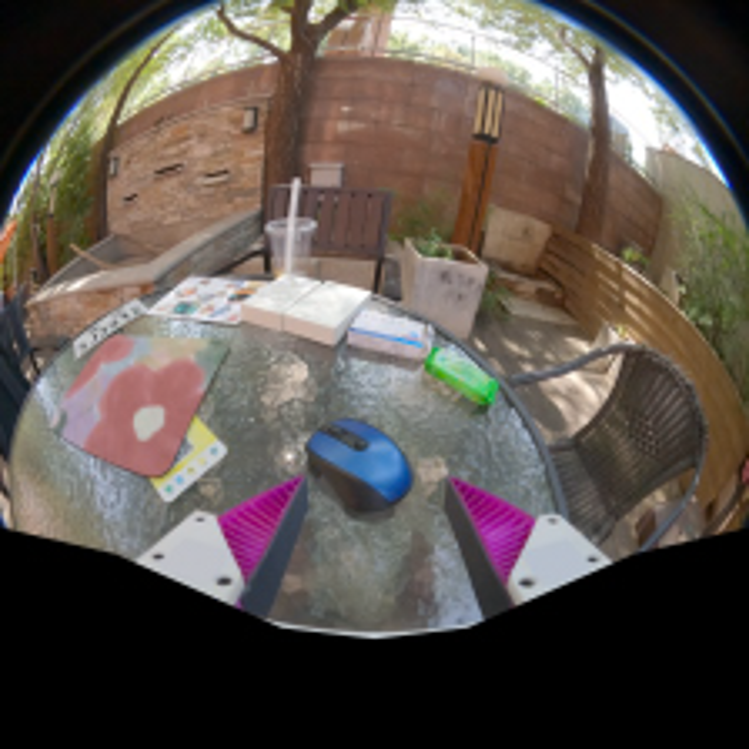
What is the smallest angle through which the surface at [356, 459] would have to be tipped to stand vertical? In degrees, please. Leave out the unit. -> 75
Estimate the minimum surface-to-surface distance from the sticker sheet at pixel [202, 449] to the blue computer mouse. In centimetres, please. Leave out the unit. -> 7.6
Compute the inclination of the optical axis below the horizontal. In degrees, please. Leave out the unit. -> 40
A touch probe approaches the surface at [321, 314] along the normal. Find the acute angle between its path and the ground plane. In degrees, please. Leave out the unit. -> 89
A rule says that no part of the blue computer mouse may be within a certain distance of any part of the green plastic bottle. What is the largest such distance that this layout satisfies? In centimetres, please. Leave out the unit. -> 12.5
